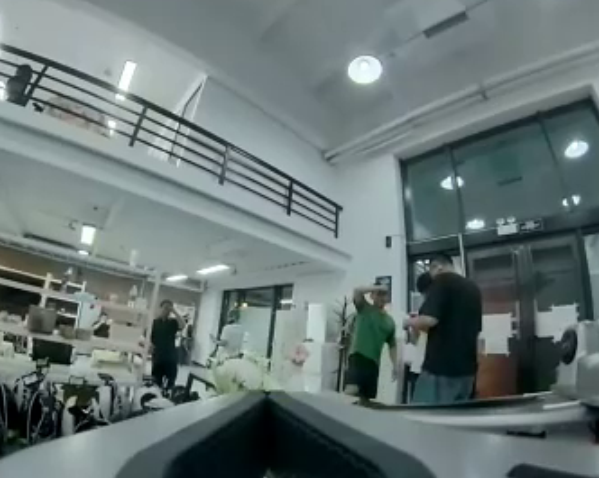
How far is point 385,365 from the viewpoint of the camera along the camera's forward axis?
3.840 m

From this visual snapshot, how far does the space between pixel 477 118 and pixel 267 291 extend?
5328mm

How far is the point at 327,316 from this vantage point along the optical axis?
462.5 cm

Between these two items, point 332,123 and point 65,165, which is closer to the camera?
point 65,165

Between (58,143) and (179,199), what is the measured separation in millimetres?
1419

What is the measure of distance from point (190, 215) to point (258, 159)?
1.496 metres

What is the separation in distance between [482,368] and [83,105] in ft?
19.908

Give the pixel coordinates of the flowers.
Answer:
[228,374]

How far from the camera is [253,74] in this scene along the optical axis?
423.7cm

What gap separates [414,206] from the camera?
4.730 meters

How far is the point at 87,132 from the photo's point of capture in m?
2.184

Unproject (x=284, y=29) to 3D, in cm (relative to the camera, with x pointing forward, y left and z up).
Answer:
(392.7, 16.2, 345.2)

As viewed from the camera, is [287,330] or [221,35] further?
[287,330]

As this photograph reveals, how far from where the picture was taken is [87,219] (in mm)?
3550

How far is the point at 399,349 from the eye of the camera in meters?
3.769

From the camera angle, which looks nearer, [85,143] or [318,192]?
[85,143]

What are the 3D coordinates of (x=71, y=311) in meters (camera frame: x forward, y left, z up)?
(5.115, 5.520, -1.702)

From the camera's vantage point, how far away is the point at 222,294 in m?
6.331
